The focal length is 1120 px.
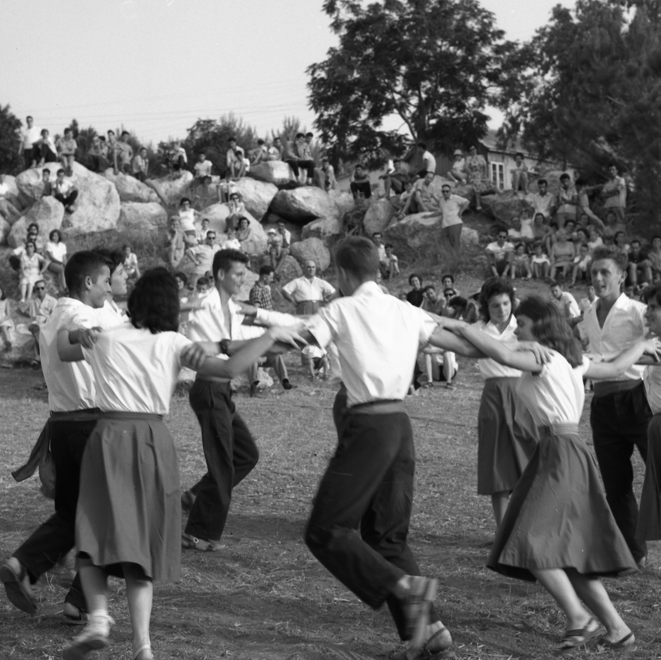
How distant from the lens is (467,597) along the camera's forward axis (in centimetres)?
616

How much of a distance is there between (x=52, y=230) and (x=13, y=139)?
104ft

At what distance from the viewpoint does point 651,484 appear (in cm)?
619

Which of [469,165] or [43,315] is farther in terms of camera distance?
[469,165]

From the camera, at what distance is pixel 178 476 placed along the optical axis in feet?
16.7

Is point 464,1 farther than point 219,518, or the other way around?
point 464,1

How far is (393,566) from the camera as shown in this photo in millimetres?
5030

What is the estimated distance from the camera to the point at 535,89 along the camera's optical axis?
33698 millimetres

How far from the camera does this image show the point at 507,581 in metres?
6.53

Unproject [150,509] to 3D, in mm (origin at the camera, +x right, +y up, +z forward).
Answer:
(-801, -799, 4998)

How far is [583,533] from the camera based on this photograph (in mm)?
5166

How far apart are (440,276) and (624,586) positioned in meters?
16.8

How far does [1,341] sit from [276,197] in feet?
35.1

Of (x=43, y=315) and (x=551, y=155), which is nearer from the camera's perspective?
(x=43, y=315)

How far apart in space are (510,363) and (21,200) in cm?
2486

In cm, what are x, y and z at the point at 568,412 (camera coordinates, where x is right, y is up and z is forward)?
(115, -40, 539)

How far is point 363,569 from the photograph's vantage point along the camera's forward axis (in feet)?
16.1

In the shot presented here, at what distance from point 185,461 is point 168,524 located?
577 centimetres

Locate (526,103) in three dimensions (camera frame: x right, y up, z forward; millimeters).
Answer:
(5923, 6848, 33792)

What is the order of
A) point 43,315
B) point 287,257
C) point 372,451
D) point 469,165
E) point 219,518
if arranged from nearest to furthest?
point 372,451 < point 219,518 < point 43,315 < point 287,257 < point 469,165

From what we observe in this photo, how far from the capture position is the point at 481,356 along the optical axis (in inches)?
213

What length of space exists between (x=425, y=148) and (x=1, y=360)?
1647 centimetres

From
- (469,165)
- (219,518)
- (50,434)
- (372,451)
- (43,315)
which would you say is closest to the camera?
(372,451)
